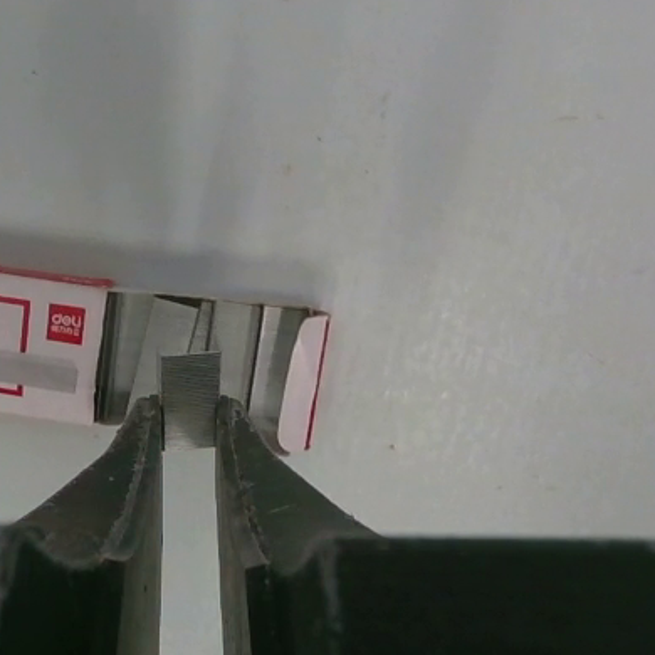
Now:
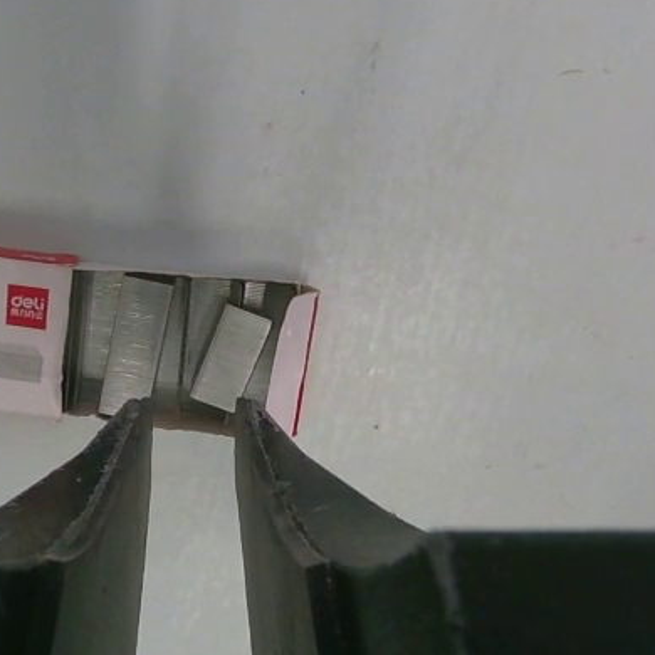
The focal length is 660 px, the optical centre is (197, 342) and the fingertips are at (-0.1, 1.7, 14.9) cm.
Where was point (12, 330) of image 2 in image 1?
[52, 344]
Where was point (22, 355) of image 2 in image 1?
[60, 367]
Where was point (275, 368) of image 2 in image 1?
[288, 385]
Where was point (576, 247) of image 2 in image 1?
[579, 279]
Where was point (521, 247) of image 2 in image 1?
[525, 278]
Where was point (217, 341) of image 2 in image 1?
[236, 360]
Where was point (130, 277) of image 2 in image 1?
[159, 300]
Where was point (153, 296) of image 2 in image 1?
[179, 317]
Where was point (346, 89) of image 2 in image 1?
[359, 136]
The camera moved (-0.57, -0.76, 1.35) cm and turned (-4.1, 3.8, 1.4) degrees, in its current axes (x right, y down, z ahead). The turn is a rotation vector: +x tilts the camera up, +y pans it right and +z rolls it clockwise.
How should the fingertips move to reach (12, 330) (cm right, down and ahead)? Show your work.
Match in image 1: (52, 344)
Lens distortion: small
Corrected for the turn = (52, 344) rotated by (4.1, -3.8, -1.4) degrees = (4, 300)
Disparity in y = 300 - 330 = -30 px
Pixels from centre = 300 - 342 = -42 px
Depth = (focal length · move down - pixels from centre · move ahead) / disparity = (660 · (-0.76) - (-42) · 1.35) / (-30) = (-501.6 - (-56.7)) / (-30) = -444.9 / (-30) = 14.8 cm
Right of the camera = (x - centre x) · depth / focal length = (12 - 197) · 14.8 / 660 = -4.1 cm
Down from the camera = (y - centre y) · depth / focal length = (330 - 342) · 14.8 / 660 = -0.3 cm
Offset = (right, down, depth) - fingertips = (-4.1, -0.3, 14.8) - (-0.1, 1.7, 14.9) = (-4.0, -2.0, -0.1) cm
Is that point where the fingertips would close? maybe
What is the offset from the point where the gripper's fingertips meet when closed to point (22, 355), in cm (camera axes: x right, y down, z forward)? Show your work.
Match in image 1: (60, 367)
Lens distortion: small
Corrected for the turn = (60, 367) rotated by (4.1, -3.8, -1.4) degrees = (14, 324)
Disparity in y = 324 - 355 = -31 px
Pixels from centre = 324 - 342 = -18 px
Depth = (focal length · move down - pixels from centre · move ahead) / disparity = (660 · (-0.76) - (-18) · 1.35) / (-31) = (-501.6 - (-24.3)) / (-31) = -477.3 / (-31) = 15.4 cm
Right of the camera = (x - centre x) · depth / focal length = (22 - 197) · 15.4 / 660 = -4.1 cm
Down from the camera = (y - centre y) · depth / focal length = (355 - 342) · 15.4 / 660 = 0.3 cm
Offset = (right, down, depth) - fingertips = (-4.1, 0.3, 15.4) - (-0.1, 1.7, 14.9) = (-4.0, -1.4, 0.5) cm
Is that point where the fingertips would close? maybe
